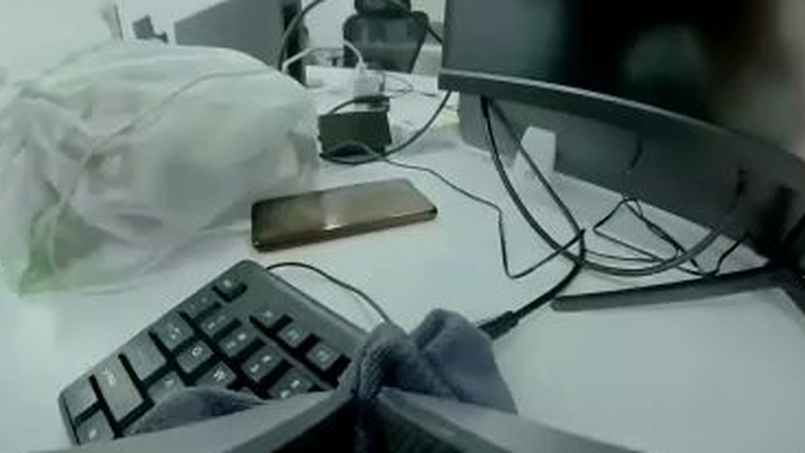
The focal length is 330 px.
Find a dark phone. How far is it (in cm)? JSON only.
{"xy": [355, 208], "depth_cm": 28.4}
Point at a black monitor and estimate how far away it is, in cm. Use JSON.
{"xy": [248, 22], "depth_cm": 63.7}
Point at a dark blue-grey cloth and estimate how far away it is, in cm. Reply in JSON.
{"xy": [399, 364], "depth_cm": 11.0}
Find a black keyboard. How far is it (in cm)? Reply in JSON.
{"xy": [243, 333], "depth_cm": 15.2}
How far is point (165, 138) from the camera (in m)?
0.213
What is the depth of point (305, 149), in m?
0.315
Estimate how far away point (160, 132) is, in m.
0.211
